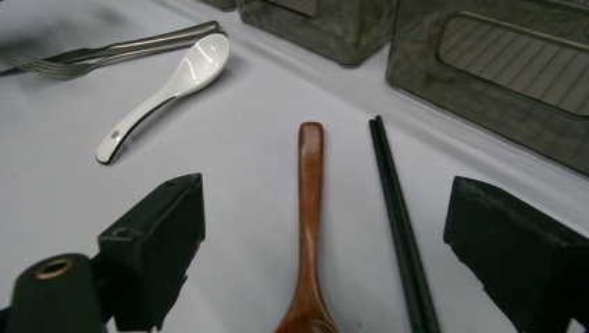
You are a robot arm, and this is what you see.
The distance from the camera to the black chopsticks located at (399, 222) comes out to 5.9 inches.
In camera coordinates, pixel (467, 221) has a depth of 3.2 inches.
The Euclidean distance from the black chopsticks located at (399, 222) to the wooden spoon located at (310, 229) measures 1.7 inches.
Of the two, the wooden spoon located at (310, 229) and pixel (214, 120), the farther is pixel (214, 120).
The distance from the camera to pixel (109, 45) is 11.6 inches.
From the lens, pixel (539, 93) is about 5.9 inches away.
Pixel (147, 118) lies at roughly 8.9 inches from the camera.
